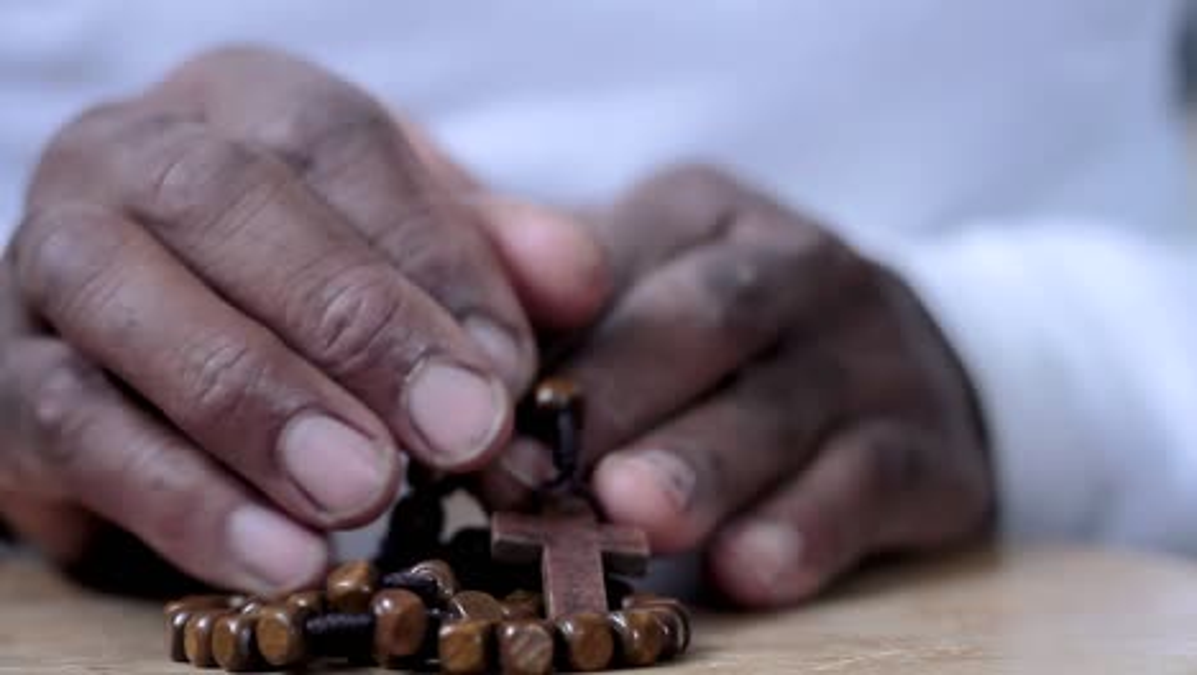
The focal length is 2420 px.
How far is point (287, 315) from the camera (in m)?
0.328
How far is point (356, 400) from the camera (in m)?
0.327
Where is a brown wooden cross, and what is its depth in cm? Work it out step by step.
Position in the image: (569, 553)
Edges: (492, 530), (643, 571)
Size in the image = √((643 − 492)² + (571 − 530)²) = 156 px
True size ≈ 2.1 cm
Depth = focal length × true size / size in the image = 2420 × 2.1 / 156 = 32.6 cm
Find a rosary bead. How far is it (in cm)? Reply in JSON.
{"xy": [397, 625], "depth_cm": 29.3}
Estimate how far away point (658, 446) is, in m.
0.360
